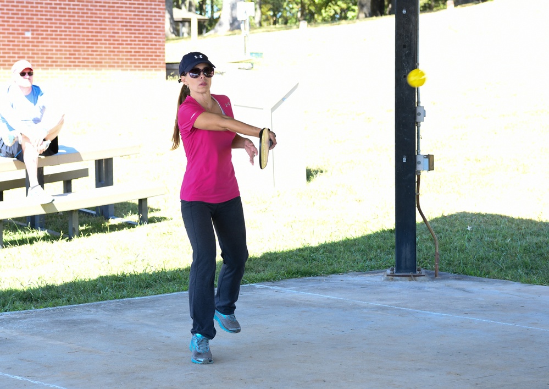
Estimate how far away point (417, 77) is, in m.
12.56
